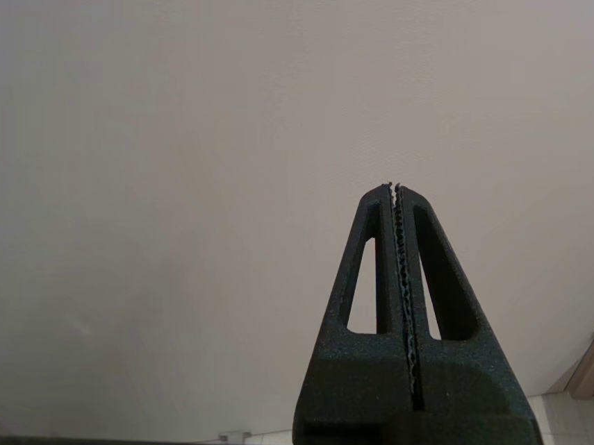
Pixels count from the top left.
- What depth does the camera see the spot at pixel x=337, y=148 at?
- 42.4 centimetres
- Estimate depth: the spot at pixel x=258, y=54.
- 36.8 centimetres
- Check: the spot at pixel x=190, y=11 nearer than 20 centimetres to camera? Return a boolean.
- false
